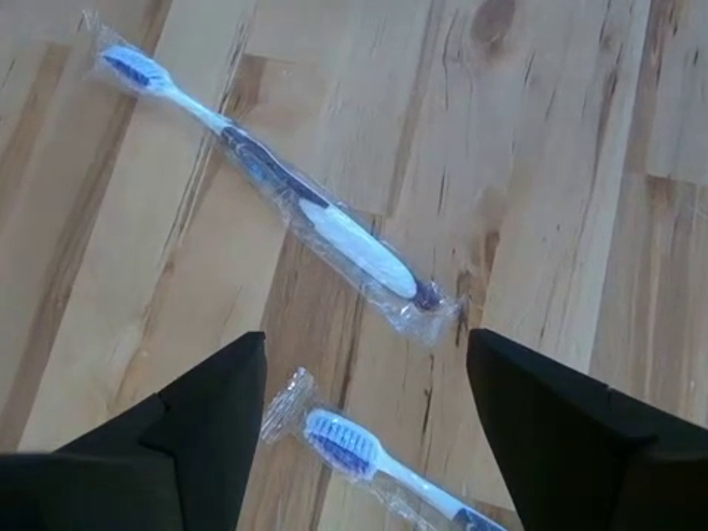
The left/right displacement of the toothbrush at (x=341, y=235) relative to the tool tip is 0.7 cm to the left.
Looking through the camera, the toothbrush at (x=341, y=235) is about 19.8 cm away.
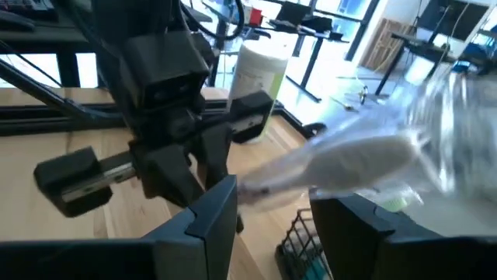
Looking through the camera, the white cylindrical container at (x=262, y=57) is about 49.1 cm away.
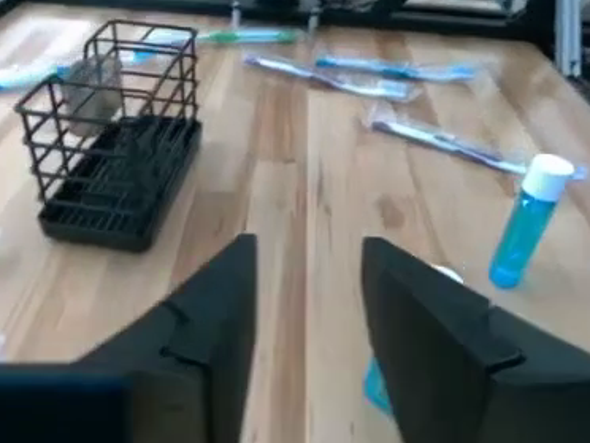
Looking through the camera, the small blue bottle at (x=551, y=170) is about 29.5 cm away.
